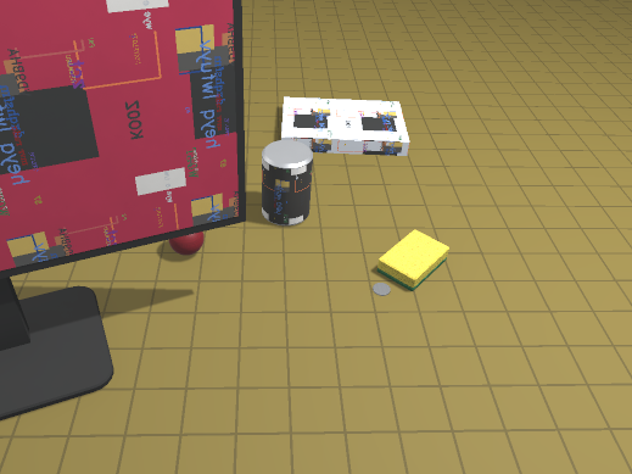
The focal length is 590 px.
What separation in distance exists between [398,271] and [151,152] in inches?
14.51

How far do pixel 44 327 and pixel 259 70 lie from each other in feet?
2.648

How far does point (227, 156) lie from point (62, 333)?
295 mm

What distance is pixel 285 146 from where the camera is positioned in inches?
33.58

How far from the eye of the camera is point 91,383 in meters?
0.638

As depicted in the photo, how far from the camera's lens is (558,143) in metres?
1.128

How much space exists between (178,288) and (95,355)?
144 millimetres

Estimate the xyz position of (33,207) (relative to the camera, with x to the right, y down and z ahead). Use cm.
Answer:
(-27.6, -2.9, 56.3)

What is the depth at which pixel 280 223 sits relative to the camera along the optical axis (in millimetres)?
880

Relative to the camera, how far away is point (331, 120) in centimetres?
109.1

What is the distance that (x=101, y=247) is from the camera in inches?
24.69

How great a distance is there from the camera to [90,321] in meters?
0.706

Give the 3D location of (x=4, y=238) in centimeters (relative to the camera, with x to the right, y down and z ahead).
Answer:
(-30.8, 0.1, 56.9)

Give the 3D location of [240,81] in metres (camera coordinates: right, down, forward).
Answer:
(-0.075, -0.154, 0.580)

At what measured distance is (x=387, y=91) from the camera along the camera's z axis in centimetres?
125.9

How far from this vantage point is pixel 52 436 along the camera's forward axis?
59.7 centimetres
